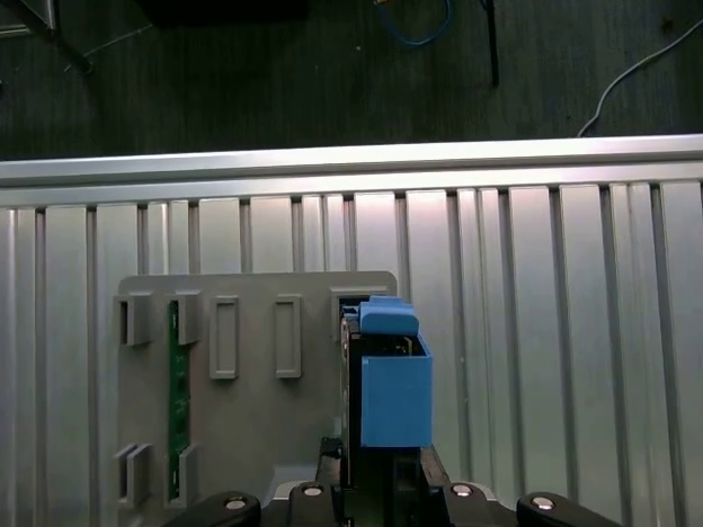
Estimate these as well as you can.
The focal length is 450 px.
the point at (x=45, y=144) distance from lens: 117.8 cm
viewer distance to the dark floor at (x=273, y=83): 119.1 cm
the point at (x=370, y=135)/the point at (x=690, y=349) closer to camera: the point at (x=690, y=349)
the point at (x=192, y=88) vs the point at (x=149, y=171) nearer: the point at (x=149, y=171)
the point at (x=132, y=197) observed depth: 33.9 cm
range to the point at (x=612, y=187): 34.4 cm
